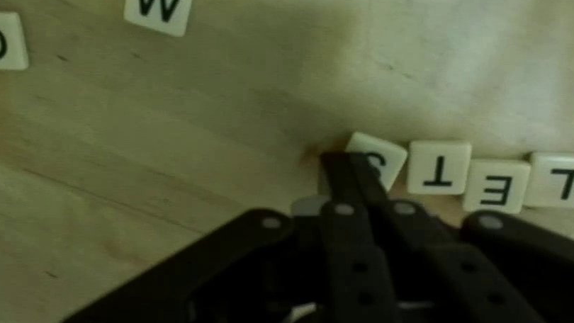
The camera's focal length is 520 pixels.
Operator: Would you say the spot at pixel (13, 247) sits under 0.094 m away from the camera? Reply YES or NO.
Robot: NO
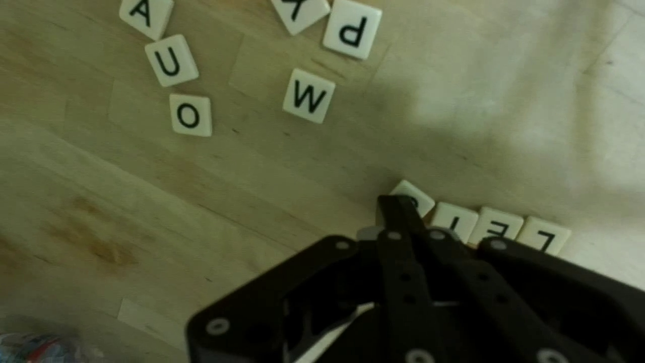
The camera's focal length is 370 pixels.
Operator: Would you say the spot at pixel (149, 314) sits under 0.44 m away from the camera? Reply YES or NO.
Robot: YES
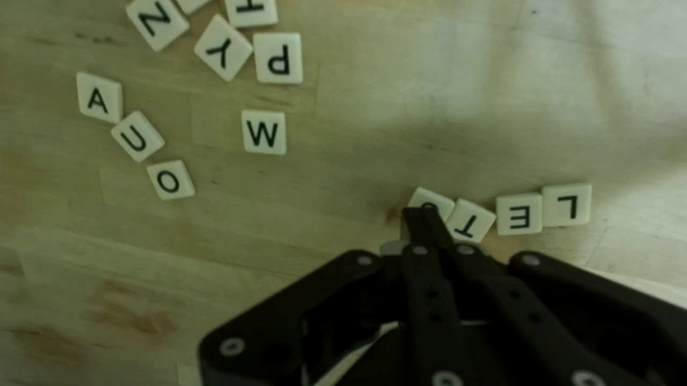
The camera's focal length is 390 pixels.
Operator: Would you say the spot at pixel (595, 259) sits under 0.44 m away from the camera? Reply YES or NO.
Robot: YES
